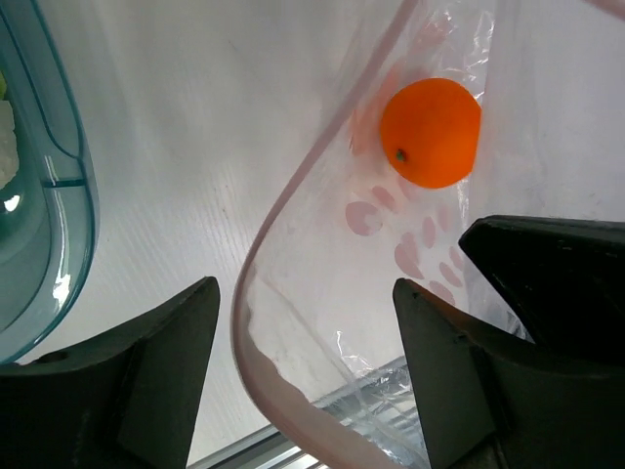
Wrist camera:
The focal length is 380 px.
Seen from the camera, the teal tray @ (49, 207) lies at a depth of 0.16 m.
For alignment with the teal tray @ (49, 207), the direction of travel is left.
